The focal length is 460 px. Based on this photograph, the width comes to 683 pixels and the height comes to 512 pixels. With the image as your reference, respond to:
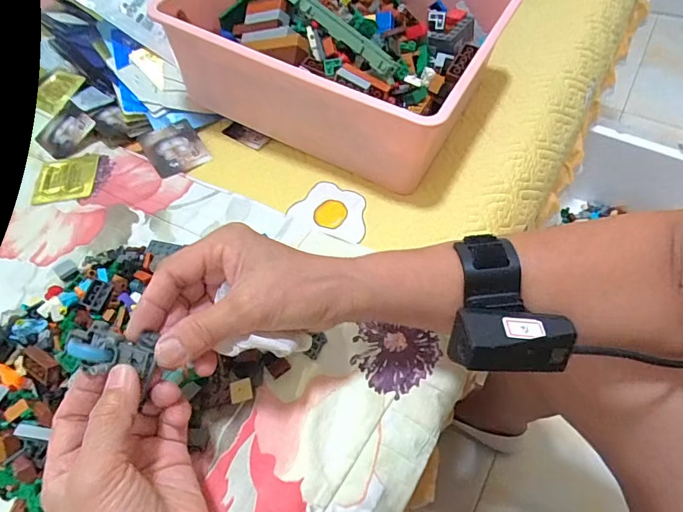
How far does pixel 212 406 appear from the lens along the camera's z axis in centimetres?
34.1

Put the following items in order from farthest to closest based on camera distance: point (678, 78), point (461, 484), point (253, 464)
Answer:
1. point (678, 78)
2. point (461, 484)
3. point (253, 464)

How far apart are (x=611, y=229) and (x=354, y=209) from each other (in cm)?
22.4

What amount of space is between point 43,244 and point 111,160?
114 millimetres

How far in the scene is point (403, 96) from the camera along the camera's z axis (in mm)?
425

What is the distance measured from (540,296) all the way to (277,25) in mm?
351

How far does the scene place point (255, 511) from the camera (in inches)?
11.41

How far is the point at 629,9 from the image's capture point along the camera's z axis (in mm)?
724

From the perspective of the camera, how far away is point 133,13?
0.512 meters

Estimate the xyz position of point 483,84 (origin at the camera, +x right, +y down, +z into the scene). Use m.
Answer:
(0.171, -0.206, 0.547)

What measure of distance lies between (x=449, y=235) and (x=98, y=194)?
35.9 centimetres

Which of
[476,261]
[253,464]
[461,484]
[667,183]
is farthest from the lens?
[667,183]

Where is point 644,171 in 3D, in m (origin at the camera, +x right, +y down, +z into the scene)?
(0.598, -0.167, 0.897)

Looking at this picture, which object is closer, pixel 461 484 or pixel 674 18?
pixel 461 484

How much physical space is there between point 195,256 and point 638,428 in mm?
355

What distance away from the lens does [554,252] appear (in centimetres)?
28.8

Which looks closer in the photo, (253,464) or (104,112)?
(253,464)

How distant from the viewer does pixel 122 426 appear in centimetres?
23.8

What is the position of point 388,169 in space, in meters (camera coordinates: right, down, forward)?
(0.046, -0.083, 0.439)

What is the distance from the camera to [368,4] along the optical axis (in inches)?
18.63

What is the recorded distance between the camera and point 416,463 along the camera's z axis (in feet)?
1.088

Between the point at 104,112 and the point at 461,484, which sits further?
the point at 461,484

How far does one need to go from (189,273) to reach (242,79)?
0.802ft
